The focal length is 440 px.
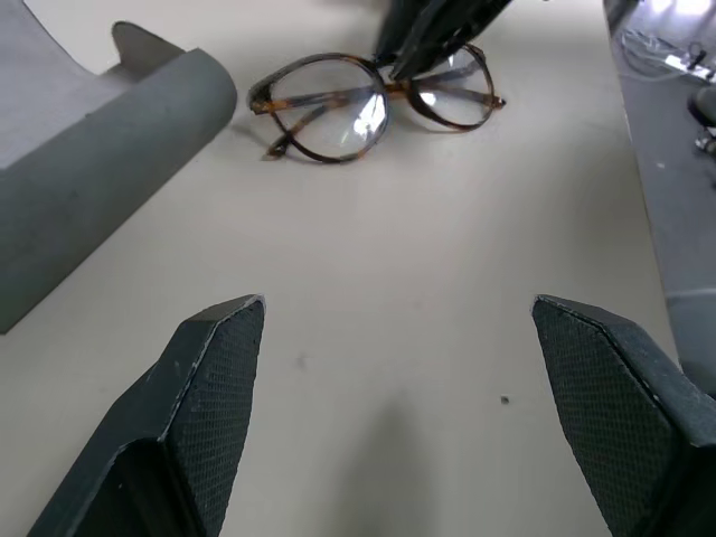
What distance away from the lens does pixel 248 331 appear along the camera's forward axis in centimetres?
9.1

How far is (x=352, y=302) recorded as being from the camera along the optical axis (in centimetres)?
14.4

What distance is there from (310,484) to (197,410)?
0.06 meters

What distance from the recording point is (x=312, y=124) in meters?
0.20

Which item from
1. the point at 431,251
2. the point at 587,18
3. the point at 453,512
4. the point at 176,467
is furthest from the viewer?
the point at 587,18

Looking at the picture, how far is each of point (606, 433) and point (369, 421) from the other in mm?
63

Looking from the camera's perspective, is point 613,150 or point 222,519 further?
point 613,150

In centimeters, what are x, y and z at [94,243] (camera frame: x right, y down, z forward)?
(-8.8, -0.9, 14.6)

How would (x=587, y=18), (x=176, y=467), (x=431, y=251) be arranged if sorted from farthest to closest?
(x=587, y=18)
(x=431, y=251)
(x=176, y=467)

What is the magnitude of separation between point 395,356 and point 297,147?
0.10 metres

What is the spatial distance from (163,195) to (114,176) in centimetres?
2.3

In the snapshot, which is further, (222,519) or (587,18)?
(587,18)

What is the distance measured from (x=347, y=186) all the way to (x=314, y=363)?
0.08 m

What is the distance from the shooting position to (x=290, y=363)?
0.13 metres

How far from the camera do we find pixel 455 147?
201 mm

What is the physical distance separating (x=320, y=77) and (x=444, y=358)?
15.5cm

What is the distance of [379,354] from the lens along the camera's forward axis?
0.439 feet

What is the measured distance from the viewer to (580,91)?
24.3cm

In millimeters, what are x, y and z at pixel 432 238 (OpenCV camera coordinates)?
(28, -12, 165)

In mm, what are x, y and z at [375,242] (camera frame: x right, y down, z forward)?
(6, -10, 161)

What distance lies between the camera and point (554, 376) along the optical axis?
0.305 feet

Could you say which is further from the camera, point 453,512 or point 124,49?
point 124,49

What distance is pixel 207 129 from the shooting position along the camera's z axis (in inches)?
6.90
